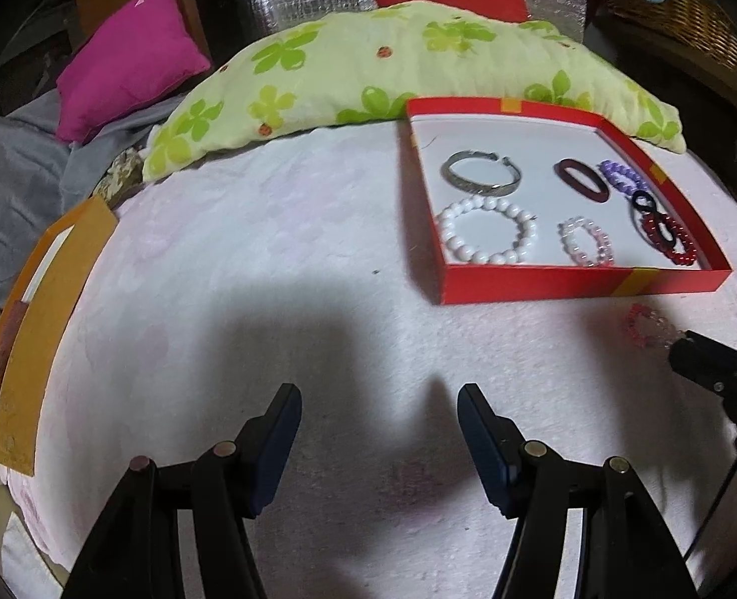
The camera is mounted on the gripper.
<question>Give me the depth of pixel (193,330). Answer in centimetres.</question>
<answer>18.0 centimetres</answer>
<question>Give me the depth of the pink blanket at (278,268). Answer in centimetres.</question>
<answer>20.0 centimetres</answer>
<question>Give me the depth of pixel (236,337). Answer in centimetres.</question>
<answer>17.2 centimetres</answer>
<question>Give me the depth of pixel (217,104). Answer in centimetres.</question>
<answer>31.9 centimetres</answer>
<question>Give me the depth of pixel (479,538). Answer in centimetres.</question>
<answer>9.7 centimetres</answer>
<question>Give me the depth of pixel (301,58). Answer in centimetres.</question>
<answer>29.0 centimetres</answer>
